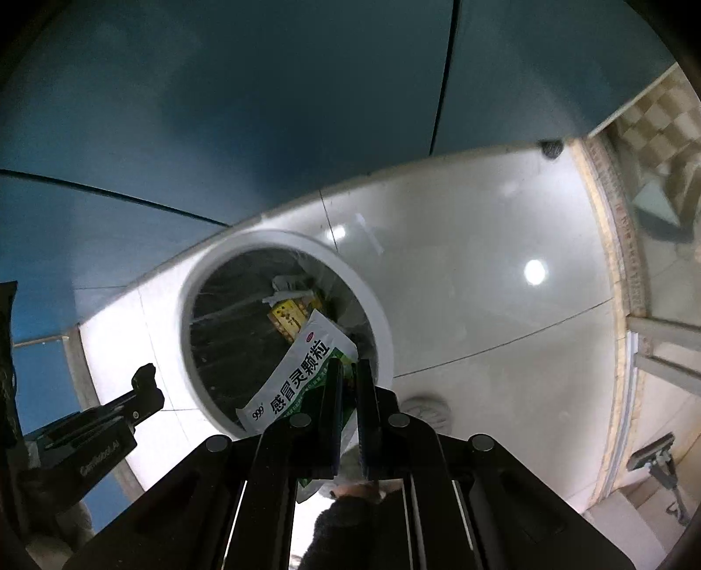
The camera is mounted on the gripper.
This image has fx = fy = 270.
Q: Looking at this photo, what's the depth of the spot at (437, 76)? Use millimeters. Number only.
A: 167
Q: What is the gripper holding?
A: A white-and-green sachet with Chinese writing.
Q: How far from the camera would you say the white-and-green medicine sachet near (298, 373) is? Use millimeters. Number only.
A: 141
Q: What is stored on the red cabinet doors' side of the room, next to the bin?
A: The cabinet doors are blue, not red.
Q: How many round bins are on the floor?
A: There is one round bin on the floor.
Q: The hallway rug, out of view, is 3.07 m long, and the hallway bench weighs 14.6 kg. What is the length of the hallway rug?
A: 3.07 m
Q: please estimate depth for the spot at (375, 267)
Use millimeters. Number only.
A: 482
Q: Which one's nearer, the spot at (297, 404) or the spot at (344, 79)?
A: spot at (297, 404)
